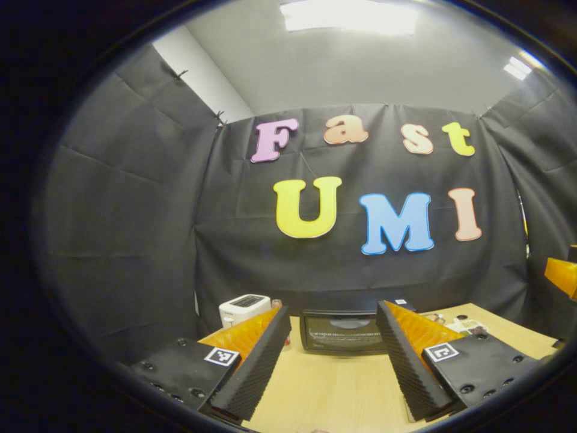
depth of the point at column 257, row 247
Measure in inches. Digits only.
38.6
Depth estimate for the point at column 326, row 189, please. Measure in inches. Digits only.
37.9
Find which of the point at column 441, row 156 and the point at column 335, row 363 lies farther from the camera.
point at column 441, row 156
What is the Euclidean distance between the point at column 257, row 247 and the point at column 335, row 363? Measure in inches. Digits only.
28.1
